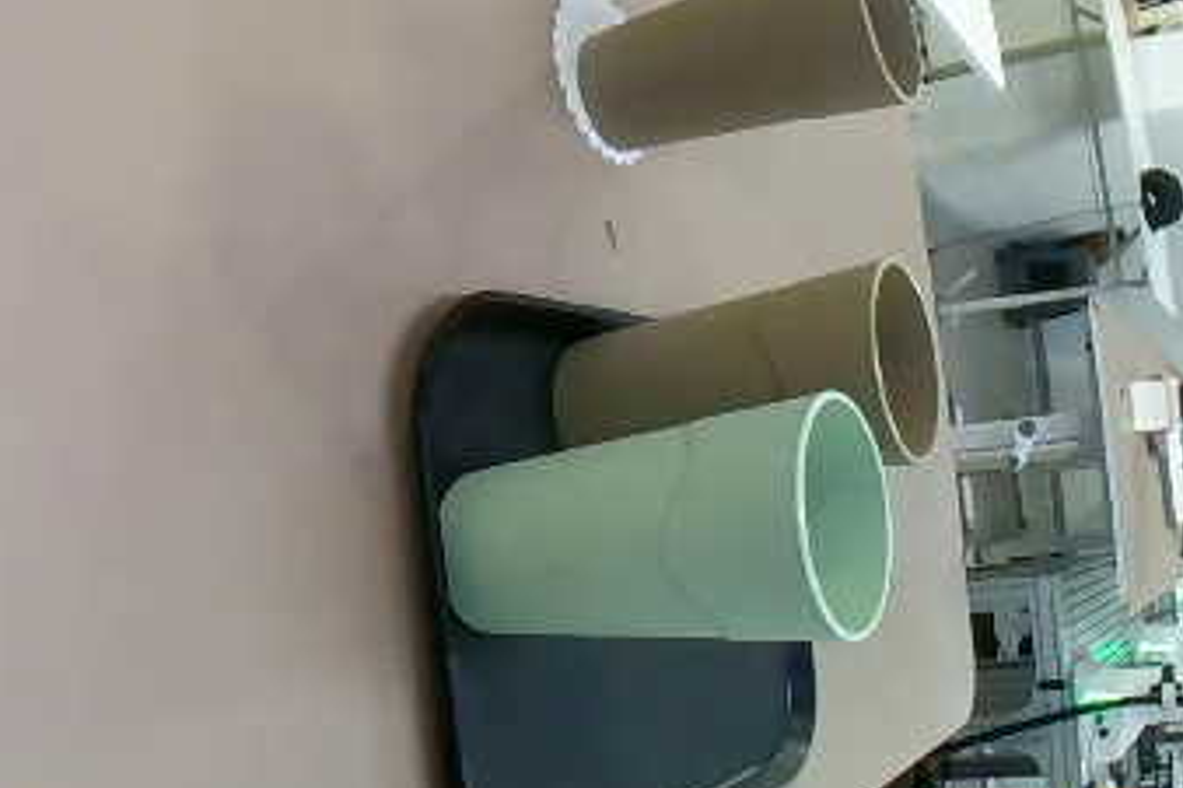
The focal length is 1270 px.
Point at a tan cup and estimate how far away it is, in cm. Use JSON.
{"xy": [810, 36], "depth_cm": 54.4}
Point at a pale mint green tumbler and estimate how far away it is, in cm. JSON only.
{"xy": [733, 527], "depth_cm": 40.9}
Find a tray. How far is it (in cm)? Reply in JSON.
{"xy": [600, 754], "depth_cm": 57.2}
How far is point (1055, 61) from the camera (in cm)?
392.3
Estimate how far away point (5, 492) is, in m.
0.315
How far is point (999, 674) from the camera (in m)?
2.681
